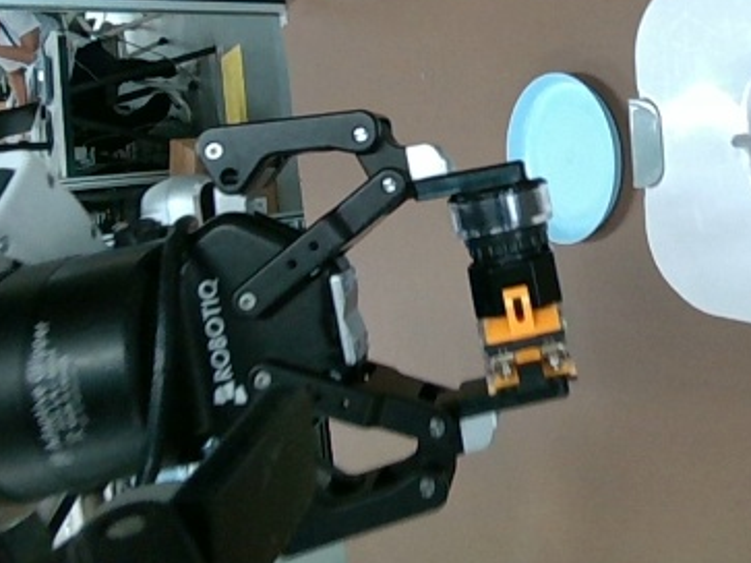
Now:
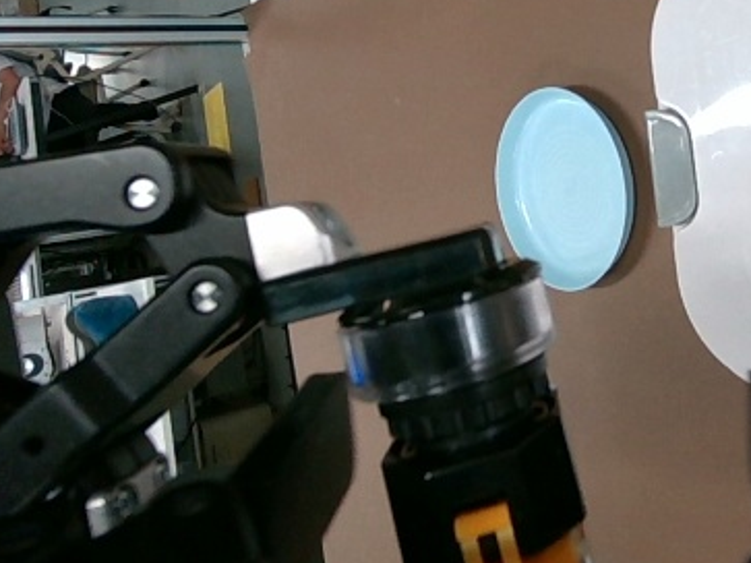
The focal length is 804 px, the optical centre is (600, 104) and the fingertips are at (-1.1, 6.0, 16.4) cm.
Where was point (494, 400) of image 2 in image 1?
[522, 241]
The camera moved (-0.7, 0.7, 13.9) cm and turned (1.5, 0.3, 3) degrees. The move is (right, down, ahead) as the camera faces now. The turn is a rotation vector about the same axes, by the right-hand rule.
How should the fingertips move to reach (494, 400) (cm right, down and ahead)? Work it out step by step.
Same point in image 1: (522, 241)
Lens distortion: small
Without the rotation = (522, 241) rotated by (-1.5, -0.3, -3) degrees = (525, 267)
Shift in y = 267 - 400 = -133 px
Pixels from centre = 267 - 104 = 163 px
Depth = (focal length · move down - pixels from centre · move ahead) / shift = (804 · 0.7 - 163 · 13.9) / (-133) = (562.8 - 2265.7) / (-133) = -1702.9 / (-133) = 12.8 cm
Right of the camera = (x - centre x) · depth / focal length = (494 - 600) · 12.8 / 804 = -1.7 cm
Down from the camera = (y - centre y) · depth / focal length = (400 - 104) · 12.8 / 804 = 4.7 cm
From the fingertips = (right, down, depth) - fingertips = (-1.7, 4.7, 12.8) - (-1.1, 6.0, 16.4) = (-0.6, -1.3, -3.6) cm
Between the fingers? maybe
